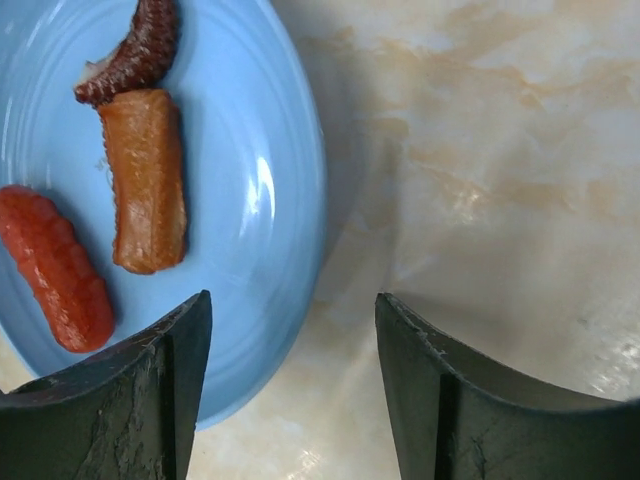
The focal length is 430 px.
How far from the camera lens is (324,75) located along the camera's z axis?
0.499 ft

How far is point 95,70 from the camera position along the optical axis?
0.545 feet

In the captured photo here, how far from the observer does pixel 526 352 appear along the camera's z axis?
0.135 m

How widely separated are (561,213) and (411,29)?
0.073 metres

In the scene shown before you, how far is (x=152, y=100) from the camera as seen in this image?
0.157 m

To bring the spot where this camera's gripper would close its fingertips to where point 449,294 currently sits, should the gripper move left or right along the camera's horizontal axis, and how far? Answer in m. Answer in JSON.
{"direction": "right", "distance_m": 0.051}

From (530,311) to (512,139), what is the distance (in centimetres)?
5.2

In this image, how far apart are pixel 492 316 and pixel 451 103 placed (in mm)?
68

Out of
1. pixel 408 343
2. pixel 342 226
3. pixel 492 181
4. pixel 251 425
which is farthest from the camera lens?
pixel 251 425

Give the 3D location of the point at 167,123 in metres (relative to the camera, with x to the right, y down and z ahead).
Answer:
(-0.058, -0.044, 0.161)

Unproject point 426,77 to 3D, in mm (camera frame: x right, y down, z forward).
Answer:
(34, -51, 138)

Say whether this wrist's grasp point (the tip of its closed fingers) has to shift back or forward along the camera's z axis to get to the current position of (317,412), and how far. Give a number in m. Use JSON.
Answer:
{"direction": "forward", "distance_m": 0.020}

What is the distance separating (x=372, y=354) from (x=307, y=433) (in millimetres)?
46

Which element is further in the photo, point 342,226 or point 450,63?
point 342,226

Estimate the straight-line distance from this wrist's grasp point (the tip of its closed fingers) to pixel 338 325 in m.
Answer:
0.023

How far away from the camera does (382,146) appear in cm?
14.6

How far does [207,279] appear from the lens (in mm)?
178

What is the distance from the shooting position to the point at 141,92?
0.158 m

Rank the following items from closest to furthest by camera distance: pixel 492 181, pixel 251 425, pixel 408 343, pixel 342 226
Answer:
1. pixel 408 343
2. pixel 492 181
3. pixel 342 226
4. pixel 251 425

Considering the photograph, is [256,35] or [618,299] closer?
[618,299]

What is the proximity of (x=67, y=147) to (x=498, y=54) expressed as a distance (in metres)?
0.190

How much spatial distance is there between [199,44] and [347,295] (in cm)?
11.1

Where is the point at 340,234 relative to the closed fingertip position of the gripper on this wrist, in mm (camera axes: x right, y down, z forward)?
(16, -23, 8)

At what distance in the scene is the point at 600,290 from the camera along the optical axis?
0.411 ft

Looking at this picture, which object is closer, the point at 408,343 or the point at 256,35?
the point at 408,343

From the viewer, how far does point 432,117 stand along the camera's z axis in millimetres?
139

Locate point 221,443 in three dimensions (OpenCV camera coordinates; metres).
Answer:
(-0.044, 0.091, 0.191)
